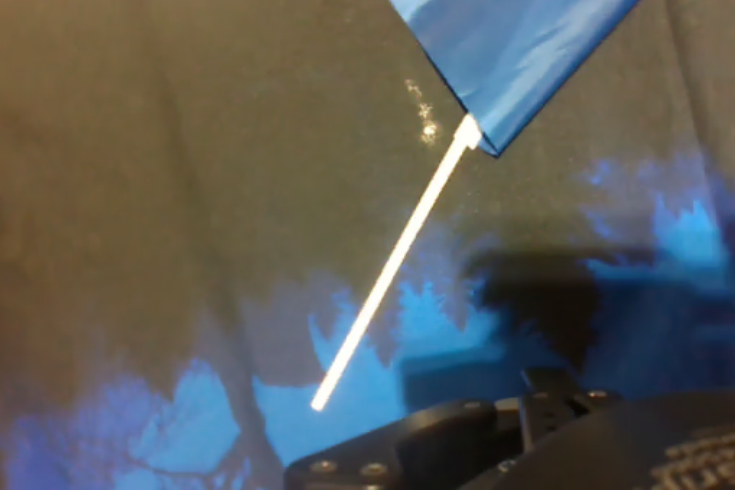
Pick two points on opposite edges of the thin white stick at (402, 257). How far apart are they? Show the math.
True size ≈ 15.4 cm
Edge pixels: (320, 410), (476, 122)
Apparent size = sqrt((476 - 320)^2 + (410 - 122)^2) = 328 px
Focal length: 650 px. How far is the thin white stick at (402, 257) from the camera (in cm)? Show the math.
Distance from the camera = focal length * true size / apparent size = 650 * 15.4 / 328 = 30.5 cm
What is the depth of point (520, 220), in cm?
29.9
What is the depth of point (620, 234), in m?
0.30
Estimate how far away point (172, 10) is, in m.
0.30
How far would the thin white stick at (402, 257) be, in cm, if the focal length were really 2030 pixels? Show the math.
Distance from the camera = focal length * true size / apparent size = 2030 * 15.4 / 328 = 95.3 cm
